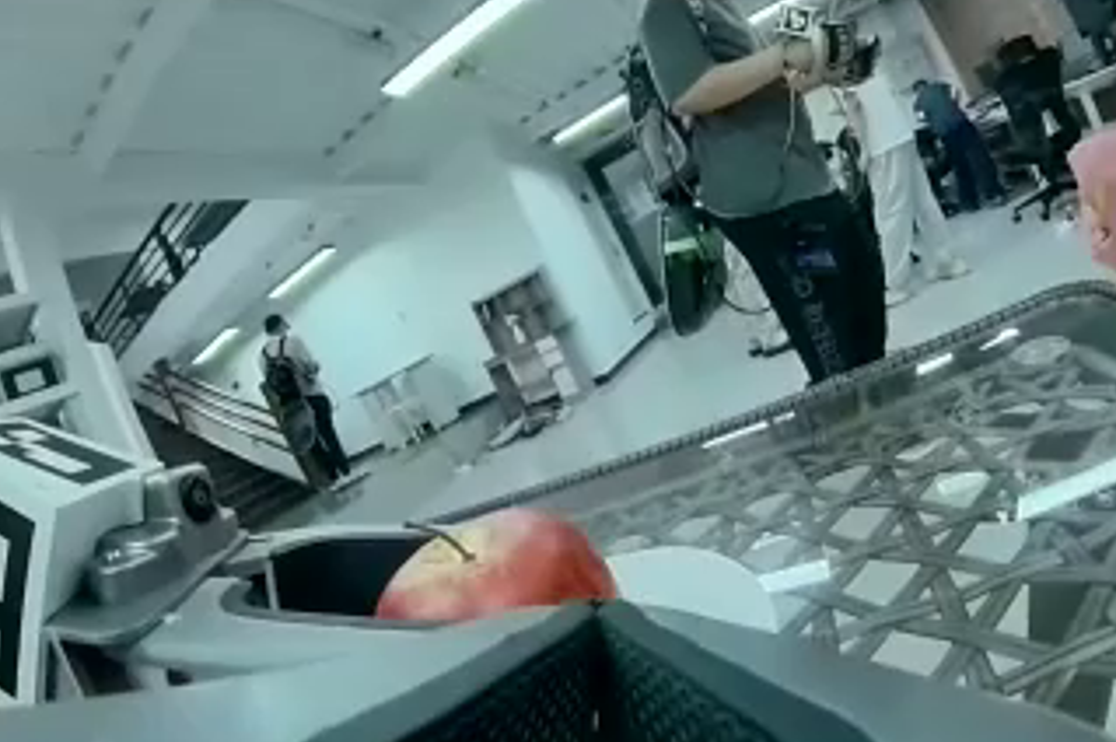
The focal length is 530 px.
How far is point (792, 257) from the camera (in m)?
1.26
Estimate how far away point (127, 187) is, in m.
2.55
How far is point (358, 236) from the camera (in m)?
4.77
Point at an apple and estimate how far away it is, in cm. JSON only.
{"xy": [491, 572], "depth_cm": 14.8}
